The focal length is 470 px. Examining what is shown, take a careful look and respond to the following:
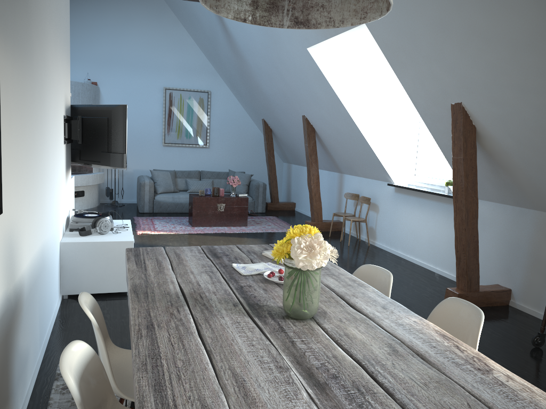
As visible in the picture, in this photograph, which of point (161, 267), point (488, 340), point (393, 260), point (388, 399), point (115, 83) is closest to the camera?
point (388, 399)

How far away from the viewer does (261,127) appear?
10.2 metres

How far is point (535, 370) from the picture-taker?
322 centimetres

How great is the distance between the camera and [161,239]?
21.6 ft

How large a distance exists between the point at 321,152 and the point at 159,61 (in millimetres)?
4034

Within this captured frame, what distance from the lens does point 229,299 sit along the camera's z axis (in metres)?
2.01

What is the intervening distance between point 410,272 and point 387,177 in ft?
4.95

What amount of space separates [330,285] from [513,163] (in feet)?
8.66

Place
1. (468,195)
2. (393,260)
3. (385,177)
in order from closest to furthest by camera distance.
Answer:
(468,195) → (393,260) → (385,177)

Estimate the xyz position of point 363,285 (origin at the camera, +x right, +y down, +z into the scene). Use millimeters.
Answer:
(441, 397, 2306)

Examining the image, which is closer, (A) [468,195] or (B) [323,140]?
(A) [468,195]

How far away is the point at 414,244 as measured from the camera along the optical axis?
6022mm

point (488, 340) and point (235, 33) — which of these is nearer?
point (488, 340)

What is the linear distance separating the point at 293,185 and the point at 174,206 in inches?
105

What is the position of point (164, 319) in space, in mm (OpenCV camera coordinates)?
(-405, 429, 1765)

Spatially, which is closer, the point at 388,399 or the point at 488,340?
the point at 388,399

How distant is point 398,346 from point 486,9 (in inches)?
102

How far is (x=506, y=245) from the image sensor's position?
459cm

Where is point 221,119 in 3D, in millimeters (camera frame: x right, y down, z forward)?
(-1105, -1826, 10153)

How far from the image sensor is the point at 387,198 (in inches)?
260

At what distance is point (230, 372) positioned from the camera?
1393 millimetres

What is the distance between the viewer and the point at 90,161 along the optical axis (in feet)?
15.9

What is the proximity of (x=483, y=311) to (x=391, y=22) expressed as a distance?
2726 mm
